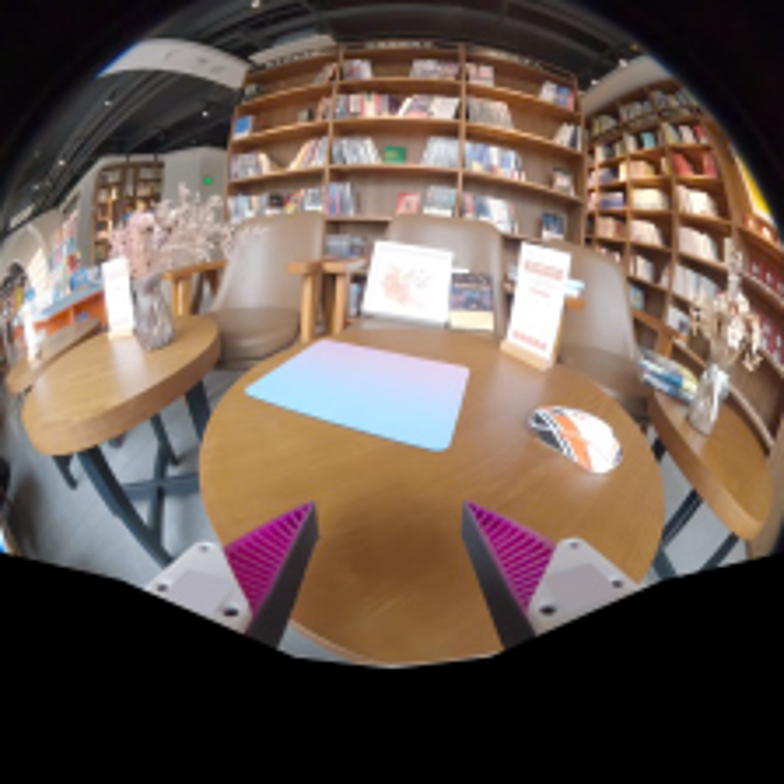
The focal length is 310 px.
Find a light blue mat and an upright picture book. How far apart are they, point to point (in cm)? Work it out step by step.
Light blue mat: pixel (362, 390), depth ≈ 39.6 cm
Upright picture book: pixel (411, 281), depth ≈ 102.8 cm
Offset across the image ≈ 39.6 cm
Depth offset = 102.8 − 39.6 = 63.2 cm
Distance = √(offset across the image² + depth offset²) = √(39.6² + 63.2²) = 74.6 cm
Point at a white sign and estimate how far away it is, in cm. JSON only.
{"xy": [537, 306], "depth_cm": 49.2}
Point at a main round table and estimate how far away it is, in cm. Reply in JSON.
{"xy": [351, 526], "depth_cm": 21.8}
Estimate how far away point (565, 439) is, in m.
0.30
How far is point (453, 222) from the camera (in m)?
1.04
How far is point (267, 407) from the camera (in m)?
0.35
